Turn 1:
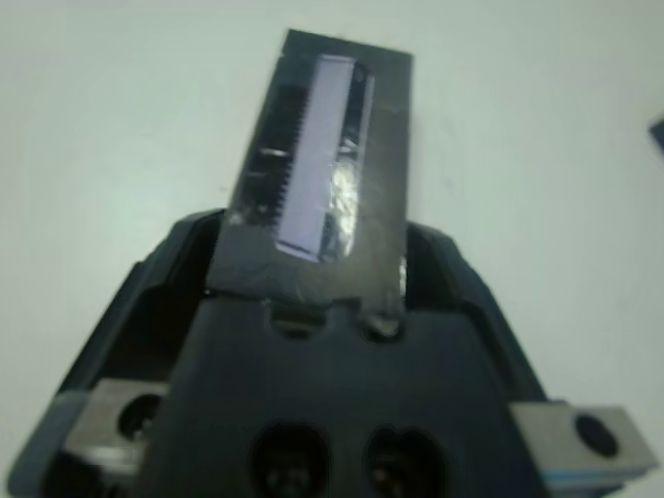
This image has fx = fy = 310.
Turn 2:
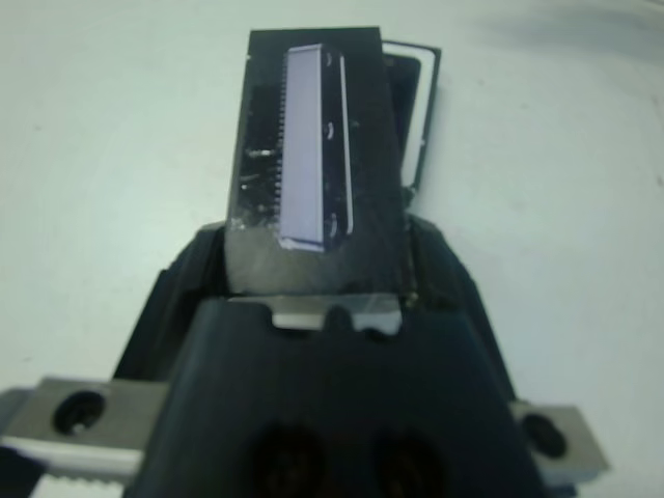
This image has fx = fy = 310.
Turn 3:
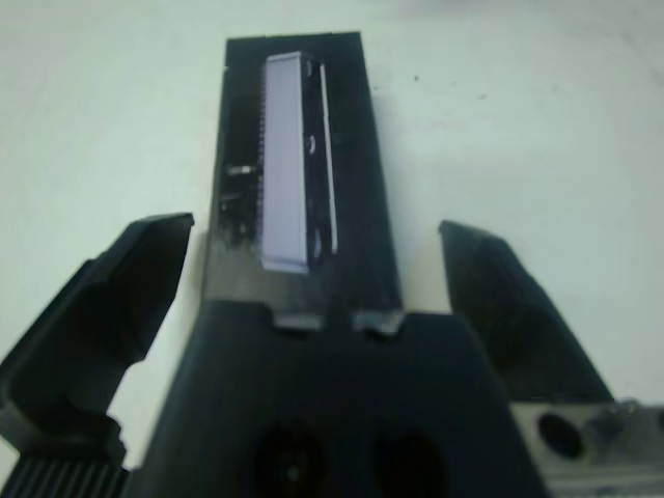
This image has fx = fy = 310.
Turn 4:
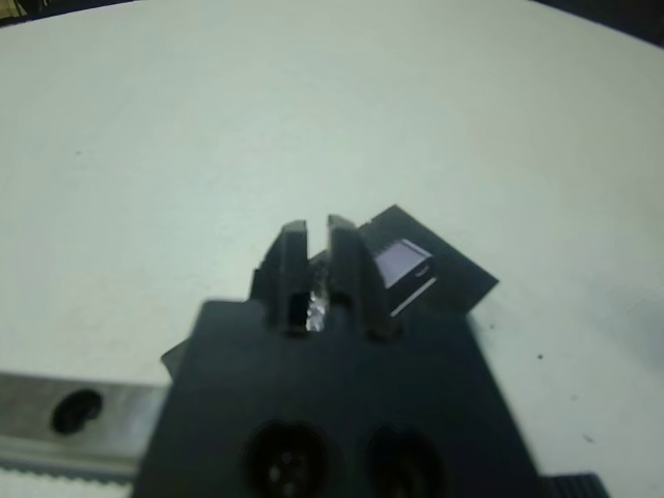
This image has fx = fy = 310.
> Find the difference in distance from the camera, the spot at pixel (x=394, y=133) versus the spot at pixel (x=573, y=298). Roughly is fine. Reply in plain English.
The depth of the spot at pixel (x=394, y=133) exceeds that of the spot at pixel (x=573, y=298) by 7 cm.
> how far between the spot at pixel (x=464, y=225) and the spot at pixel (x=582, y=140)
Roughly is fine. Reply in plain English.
Measured in 3D, the distance from the spot at pixel (x=464, y=225) to the spot at pixel (x=582, y=140) is 14 cm.
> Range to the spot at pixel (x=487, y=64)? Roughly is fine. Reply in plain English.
Measured from the camera, the spot at pixel (x=487, y=64) is 28 cm away.
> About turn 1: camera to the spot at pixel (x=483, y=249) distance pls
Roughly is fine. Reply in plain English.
The scene depth at the spot at pixel (x=483, y=249) is 13 cm.
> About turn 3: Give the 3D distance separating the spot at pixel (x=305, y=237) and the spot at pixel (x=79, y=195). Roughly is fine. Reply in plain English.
The spot at pixel (x=79, y=195) lies at a distance from the spot at pixel (x=305, y=237) of about 11 cm.
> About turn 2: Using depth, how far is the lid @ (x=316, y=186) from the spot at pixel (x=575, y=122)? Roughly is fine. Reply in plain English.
Straight-line distance, the lid @ (x=316, y=186) to the spot at pixel (x=575, y=122): 19 cm.
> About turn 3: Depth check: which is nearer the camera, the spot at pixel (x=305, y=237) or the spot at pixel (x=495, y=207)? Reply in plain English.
Of the spot at pixel (x=305, y=237) and the spot at pixel (x=495, y=207), the shallower in depth is the spot at pixel (x=305, y=237).
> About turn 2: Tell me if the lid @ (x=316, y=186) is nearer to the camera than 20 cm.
Yes
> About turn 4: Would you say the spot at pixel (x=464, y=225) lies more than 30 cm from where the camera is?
No
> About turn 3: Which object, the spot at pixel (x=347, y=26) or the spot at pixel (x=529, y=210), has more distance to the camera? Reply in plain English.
Of the spot at pixel (x=347, y=26) and the spot at pixel (x=529, y=210), the more remote from the camera is the spot at pixel (x=347, y=26).
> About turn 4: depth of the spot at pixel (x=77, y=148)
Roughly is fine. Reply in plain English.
The range from the camera to the spot at pixel (x=77, y=148) is 18 cm.
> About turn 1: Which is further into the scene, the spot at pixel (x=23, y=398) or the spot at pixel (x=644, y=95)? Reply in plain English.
Between the spot at pixel (x=23, y=398) and the spot at pixel (x=644, y=95), the greater distance from the camera belongs to the spot at pixel (x=644, y=95).
